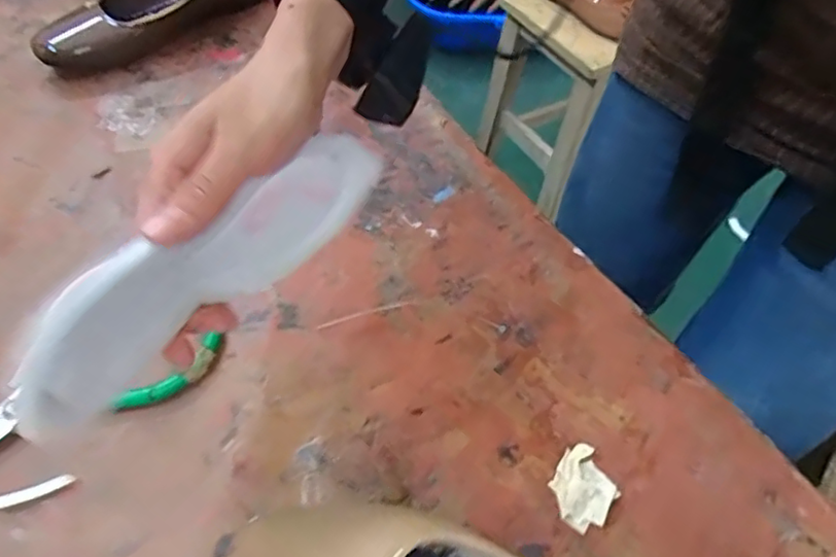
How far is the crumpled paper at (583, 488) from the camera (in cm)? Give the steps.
Edges: (561, 457), (602, 527)
Real size ≈ 4.5 cm
Size in pixels = √((602 − 561)² + (527 − 457)²) = 81 px
Focal length ≈ 620 px
Depth = focal length × real size / size in pixels = 620 × 4.5 / 81 = 34.4 cm
